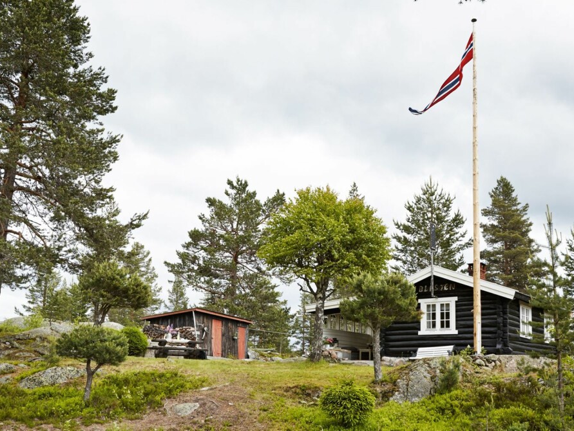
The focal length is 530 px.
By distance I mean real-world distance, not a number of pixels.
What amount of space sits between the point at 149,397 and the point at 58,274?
119 feet

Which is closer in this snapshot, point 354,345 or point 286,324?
point 354,345

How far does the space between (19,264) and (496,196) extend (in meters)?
39.2

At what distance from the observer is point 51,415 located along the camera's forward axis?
49.9ft

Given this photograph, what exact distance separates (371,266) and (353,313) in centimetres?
951

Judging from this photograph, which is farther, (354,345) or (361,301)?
(354,345)

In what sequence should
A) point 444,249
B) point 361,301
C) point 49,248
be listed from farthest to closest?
point 444,249, point 49,248, point 361,301

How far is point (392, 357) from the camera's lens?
25886 mm

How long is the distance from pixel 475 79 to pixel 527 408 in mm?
11765

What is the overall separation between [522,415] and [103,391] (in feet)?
40.4

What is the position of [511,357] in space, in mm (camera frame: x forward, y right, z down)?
(18477, 7889, 4985)

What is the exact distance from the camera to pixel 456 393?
14983 mm

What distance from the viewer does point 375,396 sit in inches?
634

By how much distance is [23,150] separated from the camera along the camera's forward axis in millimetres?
20633

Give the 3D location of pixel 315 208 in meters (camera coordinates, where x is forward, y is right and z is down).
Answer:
(28.51, 1.53, -0.36)

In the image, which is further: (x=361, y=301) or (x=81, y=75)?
(x=81, y=75)

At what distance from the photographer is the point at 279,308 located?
41.3 m

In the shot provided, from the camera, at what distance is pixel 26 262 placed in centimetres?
2107

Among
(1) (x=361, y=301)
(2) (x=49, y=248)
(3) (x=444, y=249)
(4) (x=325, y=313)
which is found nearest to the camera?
(1) (x=361, y=301)

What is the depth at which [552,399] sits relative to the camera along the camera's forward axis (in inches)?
468

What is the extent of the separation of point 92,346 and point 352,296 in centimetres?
945

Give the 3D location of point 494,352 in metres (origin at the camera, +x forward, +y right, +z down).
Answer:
(23.90, 9.42, 6.21)

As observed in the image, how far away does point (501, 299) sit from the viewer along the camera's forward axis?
2426cm
